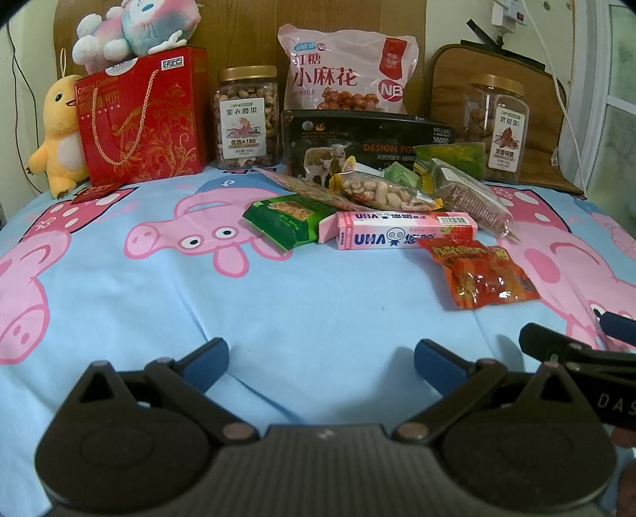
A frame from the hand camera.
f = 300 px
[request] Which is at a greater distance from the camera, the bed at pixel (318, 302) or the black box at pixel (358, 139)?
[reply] black box
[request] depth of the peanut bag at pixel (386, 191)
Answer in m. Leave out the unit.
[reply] 0.221
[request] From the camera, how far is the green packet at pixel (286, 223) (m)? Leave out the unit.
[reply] 0.211
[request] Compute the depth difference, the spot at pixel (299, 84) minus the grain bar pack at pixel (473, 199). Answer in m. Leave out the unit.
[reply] 0.148
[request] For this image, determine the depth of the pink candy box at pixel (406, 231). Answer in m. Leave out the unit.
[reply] 0.213
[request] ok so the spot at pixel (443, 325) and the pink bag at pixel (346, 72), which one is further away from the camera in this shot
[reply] pink bag at pixel (346, 72)
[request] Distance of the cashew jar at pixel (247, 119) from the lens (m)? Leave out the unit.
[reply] 0.352
